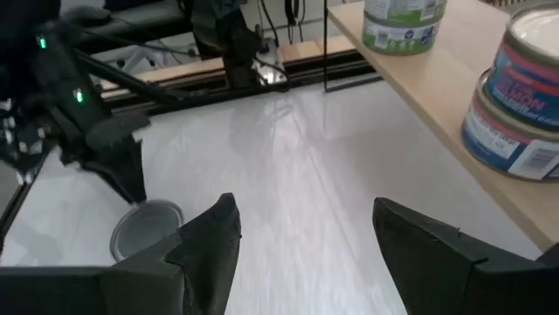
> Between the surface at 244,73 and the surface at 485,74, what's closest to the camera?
The surface at 485,74
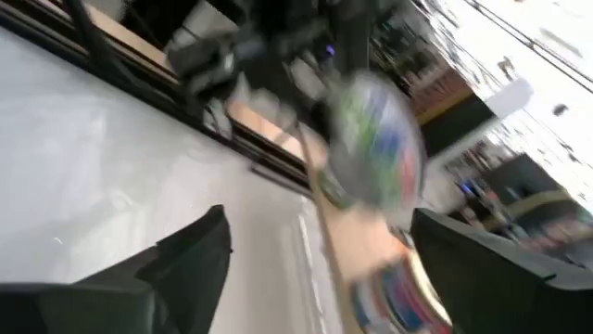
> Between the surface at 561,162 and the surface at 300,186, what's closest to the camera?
The surface at 300,186
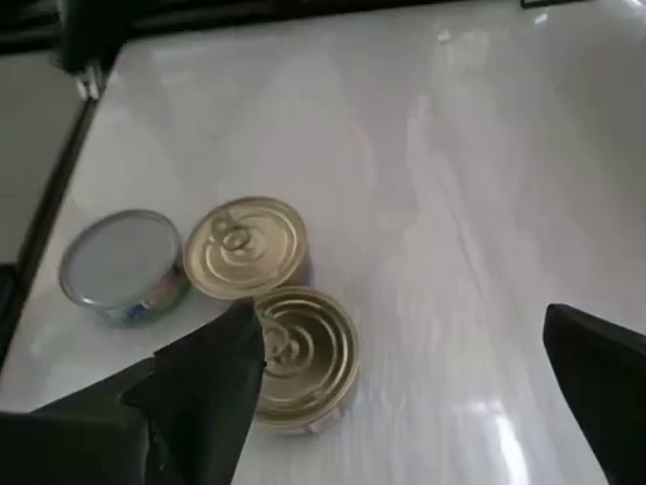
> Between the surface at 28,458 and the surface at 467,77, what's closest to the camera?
The surface at 28,458
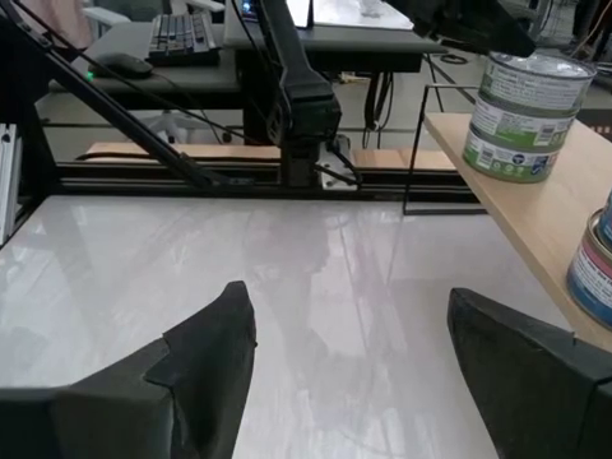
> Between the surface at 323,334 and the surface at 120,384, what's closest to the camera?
The surface at 120,384
